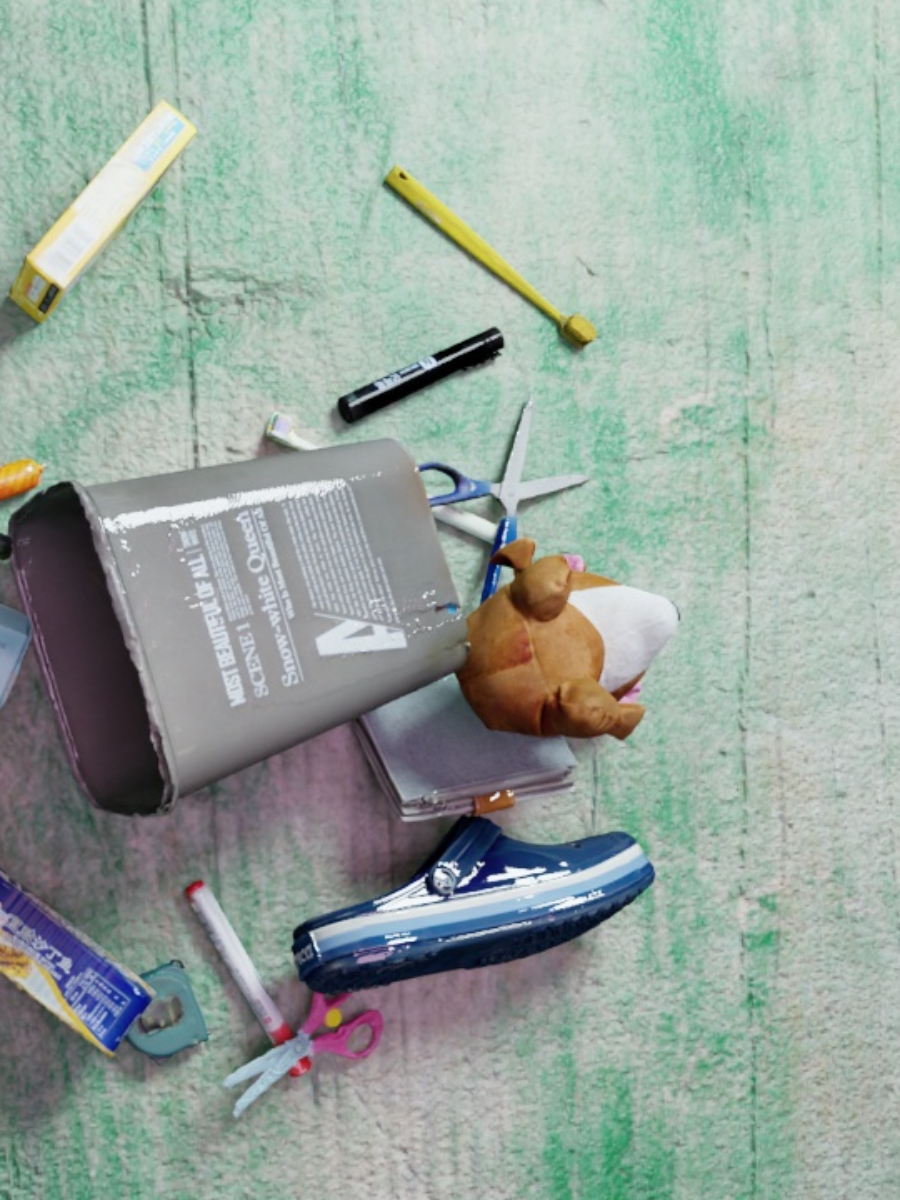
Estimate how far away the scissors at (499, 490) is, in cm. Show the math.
Edge pixels: (420, 470), (532, 405)
Actual size parallel to the image plane ≈ 9.0 cm
Size in pixels = √((532 − 420)² + (470 − 405)²) = 129 px
Focal length ≈ 1530 px
Distance from the camera = focal length × actual size ÷ size in pixels = 1530 × 9.0 ÷ 129 = 106.7 cm
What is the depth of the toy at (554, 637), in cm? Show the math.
Edge pixels: (467, 631), (644, 708)
Actual size parallel to the image plane ≈ 12.5 cm
Size in pixels = √((644 − 467)² + (708 − 631)²) = 193 px
Distance from the camera = focal length × actual size ÷ size in pixels = 1530 × 12.5 ÷ 193 = 99.1 cm
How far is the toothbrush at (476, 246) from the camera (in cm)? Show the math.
Edge pixels: (387, 175), (592, 342)
Actual size parallel to the image plane ≈ 18.8 cm
Size in pixels = √((592 − 387)² + (342 − 175)²) = 264 px
Distance from the camera = focal length × actual size ÷ size in pixels = 1530 × 18.8 ÷ 264 = 109.0 cm
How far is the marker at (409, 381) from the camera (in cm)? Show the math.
Edge pixels: (338, 414), (502, 337)
Actual size parallel to the image plane ≈ 12.6 cm
Size in pixels = √((502 − 338)² + (414 − 337)²) = 181 px
Distance from the camera = focal length × actual size ÷ size in pixels = 1530 × 12.6 ÷ 181 = 106.5 cm
